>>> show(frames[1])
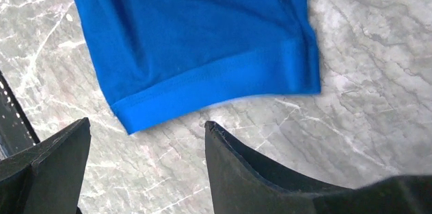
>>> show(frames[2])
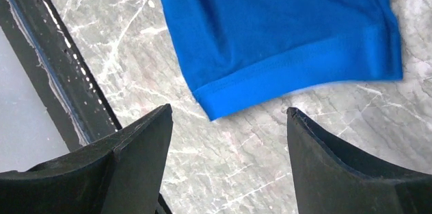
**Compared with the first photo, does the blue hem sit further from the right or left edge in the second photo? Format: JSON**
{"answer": "left"}

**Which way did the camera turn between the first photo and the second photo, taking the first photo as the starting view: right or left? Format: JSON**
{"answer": "left"}

